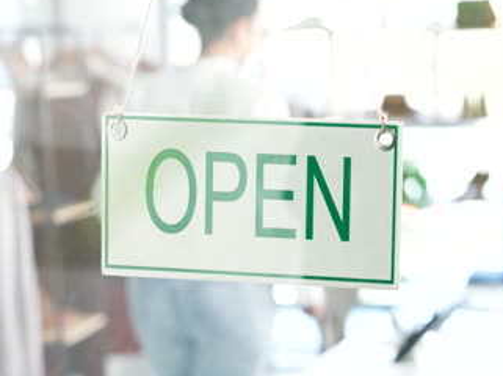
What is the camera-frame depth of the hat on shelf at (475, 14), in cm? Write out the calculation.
Edges: (455, 18), (496, 18)
Physical size across the view ≈ 4.4 cm
Apparent size = 496 − 455 = 41 px
Focal length ≈ 1520 px
Depth = focal length × physical size ÷ apparent size = 1520 × 4.4 ÷ 41 = 163.1 cm
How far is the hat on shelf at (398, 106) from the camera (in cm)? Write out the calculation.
Edges: (382, 109), (413, 109)
Physical size across the view ≈ 3.4 cm
Apparent size = 413 − 382 = 31 px
Depth = focal length × physical size ÷ apparent size = 1520 × 3.4 ÷ 31 = 166.7 cm
